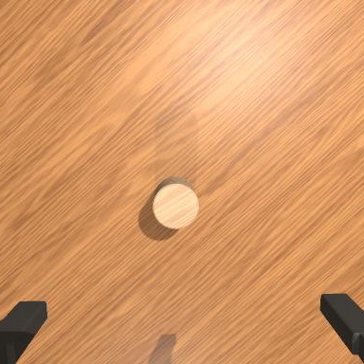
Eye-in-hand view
- What's the camera depth reading for the cylinder located at (175, 203)? A rough figure will do.
- That's 28 centimeters.
- What's the range from the camera to point (14, 208)? A rough figure will do.
- Somewhere near 32 centimeters.
- Is the separation between point (293, 263) and the camera under 20 centimeters?
- no
- Roughly how far is the cylinder located at (175, 203) from point (302, 130) in the actual scene? A rough figure will do.
- About 14 centimeters, straight-line.
- what is distance of point (77, 276) to the camera
A rough figure will do.
- Somewhere near 33 centimeters.
- For the log: distance between point (14, 208) and point (77, 276)? A rough figure will do.
- Looks like 9 centimeters.
- depth from camera for point (302, 130)
A rough figure will do.
- I'd say 32 centimeters.
